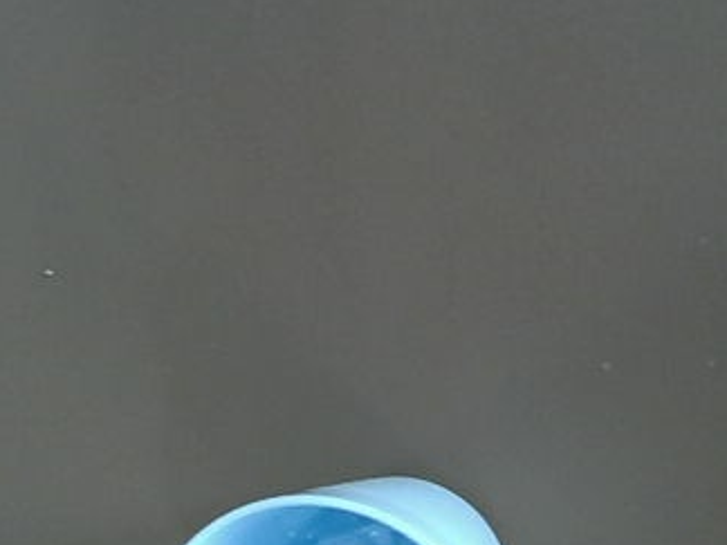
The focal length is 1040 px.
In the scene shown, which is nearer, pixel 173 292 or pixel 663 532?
pixel 663 532

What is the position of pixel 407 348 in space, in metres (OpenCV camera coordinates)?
(0.012, 0.021, 0.284)

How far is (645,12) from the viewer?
0.883 feet

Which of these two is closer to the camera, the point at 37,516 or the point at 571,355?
the point at 571,355

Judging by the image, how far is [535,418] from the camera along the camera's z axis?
0.275m

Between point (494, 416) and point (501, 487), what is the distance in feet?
0.064

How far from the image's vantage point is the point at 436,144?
0.928 feet

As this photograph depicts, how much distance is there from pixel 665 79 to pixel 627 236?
0.132 ft

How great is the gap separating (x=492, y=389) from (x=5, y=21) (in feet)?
0.608

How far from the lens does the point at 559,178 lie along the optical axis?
0.899 ft

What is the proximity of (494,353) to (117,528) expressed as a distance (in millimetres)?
126

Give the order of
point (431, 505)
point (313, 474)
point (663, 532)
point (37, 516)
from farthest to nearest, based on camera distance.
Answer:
point (37, 516), point (313, 474), point (663, 532), point (431, 505)

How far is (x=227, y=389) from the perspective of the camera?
0.298 metres

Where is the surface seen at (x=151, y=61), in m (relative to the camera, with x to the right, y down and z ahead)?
(-0.062, -0.062, 0.306)

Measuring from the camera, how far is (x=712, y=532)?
262 mm

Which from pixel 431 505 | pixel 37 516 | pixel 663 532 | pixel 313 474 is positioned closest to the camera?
pixel 431 505

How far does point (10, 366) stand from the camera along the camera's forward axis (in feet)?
1.043

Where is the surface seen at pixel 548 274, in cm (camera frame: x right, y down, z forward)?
(4.8, 0.1, 27.4)

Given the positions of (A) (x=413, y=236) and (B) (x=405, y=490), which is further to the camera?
(A) (x=413, y=236)

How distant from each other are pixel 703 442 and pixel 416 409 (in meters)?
0.074

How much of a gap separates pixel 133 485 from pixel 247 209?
3.53 inches

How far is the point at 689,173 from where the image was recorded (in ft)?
0.871

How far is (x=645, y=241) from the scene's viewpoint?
0.879 feet
